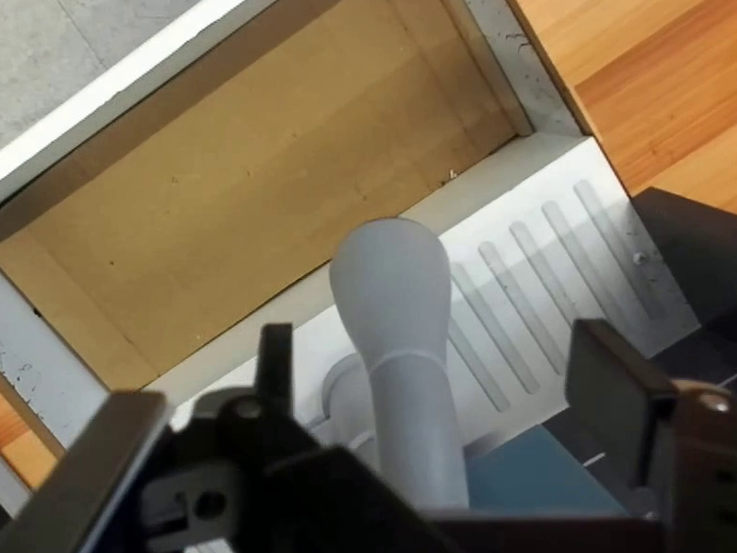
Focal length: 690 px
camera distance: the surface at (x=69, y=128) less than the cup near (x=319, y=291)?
No cup in this image
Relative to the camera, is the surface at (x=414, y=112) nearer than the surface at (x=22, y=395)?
Nope
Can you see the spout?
Yep
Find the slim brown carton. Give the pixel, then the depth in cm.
No slim brown carton in this image
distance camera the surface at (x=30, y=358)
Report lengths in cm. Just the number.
39.5
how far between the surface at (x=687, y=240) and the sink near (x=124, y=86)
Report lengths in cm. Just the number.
27.3
